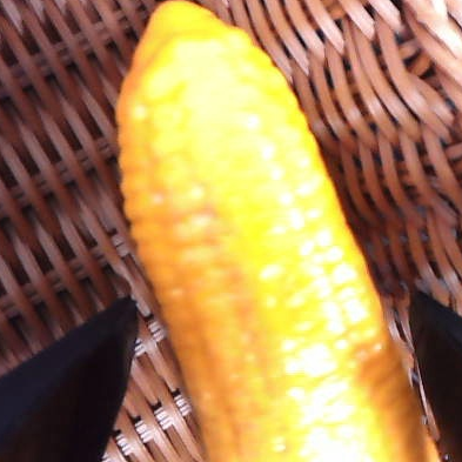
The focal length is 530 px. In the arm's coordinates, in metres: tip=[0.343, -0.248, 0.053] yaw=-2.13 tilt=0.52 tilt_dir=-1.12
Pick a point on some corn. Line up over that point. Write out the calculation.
Corn: at (256, 274)
Going straight down, the gripper lands at: (280, 308)
Offset right in the image ≈ -0.011 m
Offset up in the image ≈ 0.011 m
Image right, in the arm's axes = (cos(yaw), sin(yaw)) = (cos(-2.13), sin(-2.13)) = (-0.531, -0.848)
Image up, in the arm's axes = (-sin(yaw), cos(yaw)) = (0.848, -0.531)
Move = offset right · image right + offset up · image up = -0.011 · (-0.531, -0.848) + 0.011 · (0.848, -0.531) = (0.015, 0.003) m
Target = tip + move = (0.343, -0.248) + (0.015, 0.003) = (0.358, -0.245) m
Length of the move = √(0.015² + 0.003²) = 0.015 m
Already lined up (within 0.02 m)? 0.015 < 0.02, so yes
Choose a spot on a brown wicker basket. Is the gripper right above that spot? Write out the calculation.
Brown wicker basket: at (420, 109)
Going straight down, the gripper lands at: (280, 308)
Offset right in the image ≈ 0.023 m
Offset up in the image ≈ 0.043 m
Image right, in the arm's axes = (cos(yaw), sin(yaw)) = (cos(-2.13), sin(-2.13)) = (-0.531, -0.848)
Image up, in the arm's axes = (-sin(yaw), cos(yaw)) = (0.848, -0.531)
Move = offset right · image right + offset up · image up = 0.023 · (-0.531, -0.848) + 0.043 · (0.848, -0.531) = (0.024, -0.042) m
Target = tip + move = (0.343, -0.248) + (0.024, -0.042) = (0.367, -0.290) m
Length of the move = √(0.024² + (-0.042)²) = 0.048 m
Lined up (within 0.02 m)? 0.048 ≥ 0.02, so no
